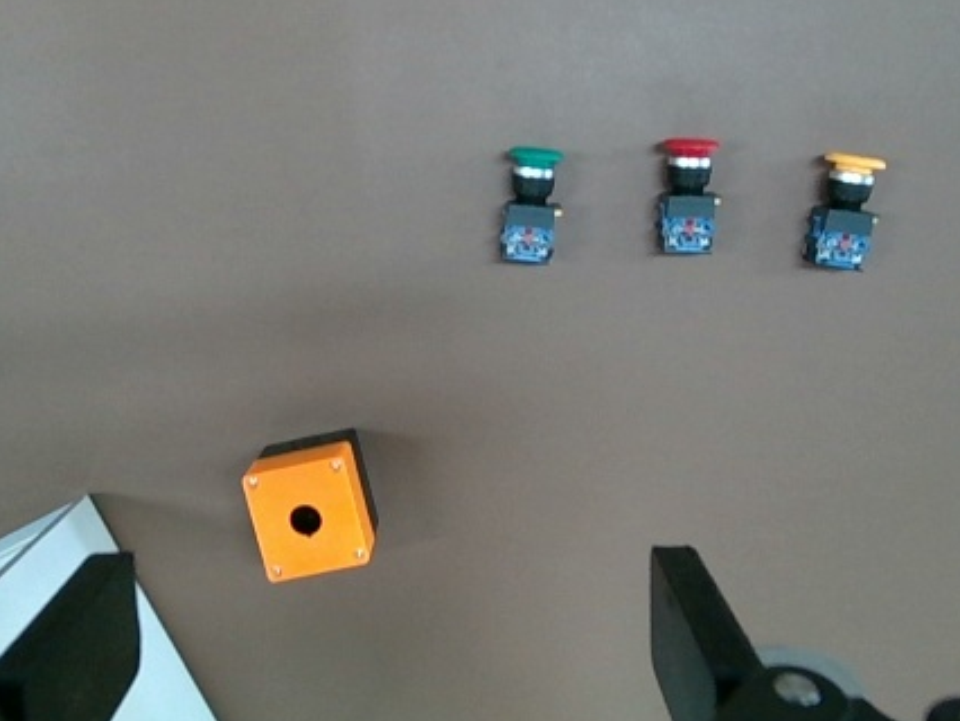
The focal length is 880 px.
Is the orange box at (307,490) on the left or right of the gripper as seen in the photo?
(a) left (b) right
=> a
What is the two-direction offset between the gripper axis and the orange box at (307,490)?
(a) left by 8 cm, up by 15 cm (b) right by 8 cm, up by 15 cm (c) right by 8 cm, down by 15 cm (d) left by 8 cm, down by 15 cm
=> d
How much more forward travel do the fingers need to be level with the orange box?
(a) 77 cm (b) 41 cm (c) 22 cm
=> b
